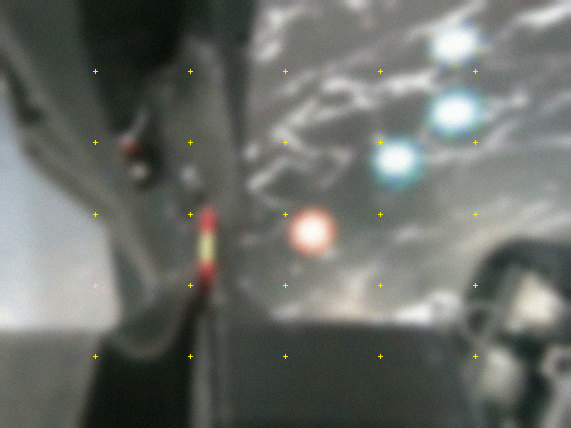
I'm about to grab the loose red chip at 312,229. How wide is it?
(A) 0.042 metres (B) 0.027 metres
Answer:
A
